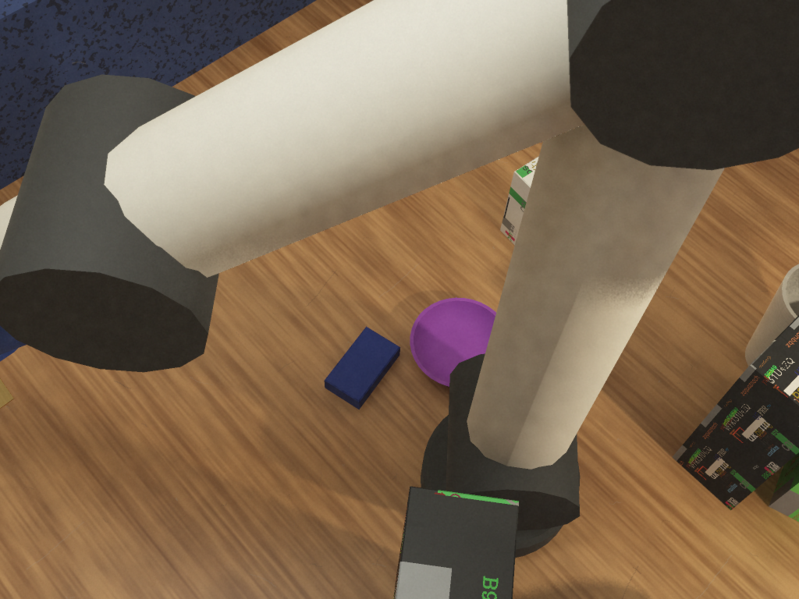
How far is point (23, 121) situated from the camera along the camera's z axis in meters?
0.82

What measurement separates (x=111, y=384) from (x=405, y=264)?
27.1cm

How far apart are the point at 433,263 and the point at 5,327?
1.580ft

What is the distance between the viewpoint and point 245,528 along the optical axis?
0.71 metres

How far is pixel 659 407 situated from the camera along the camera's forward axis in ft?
2.55

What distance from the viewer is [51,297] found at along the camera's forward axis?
0.38 meters

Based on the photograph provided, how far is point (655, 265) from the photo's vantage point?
0.39m

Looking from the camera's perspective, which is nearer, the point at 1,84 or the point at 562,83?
the point at 562,83

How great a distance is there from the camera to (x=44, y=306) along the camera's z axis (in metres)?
0.38

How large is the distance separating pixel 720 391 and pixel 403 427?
0.883 feet

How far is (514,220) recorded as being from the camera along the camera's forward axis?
0.82 m

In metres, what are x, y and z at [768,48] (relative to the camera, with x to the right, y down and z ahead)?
(0.102, -0.069, 0.258)

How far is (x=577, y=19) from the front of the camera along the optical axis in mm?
266

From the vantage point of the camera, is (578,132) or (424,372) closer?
(578,132)

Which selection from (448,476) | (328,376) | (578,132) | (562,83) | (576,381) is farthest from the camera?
(328,376)

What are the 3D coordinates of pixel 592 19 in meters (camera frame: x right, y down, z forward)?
(0.052, -0.076, 0.254)

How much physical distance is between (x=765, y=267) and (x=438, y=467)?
36.9 centimetres
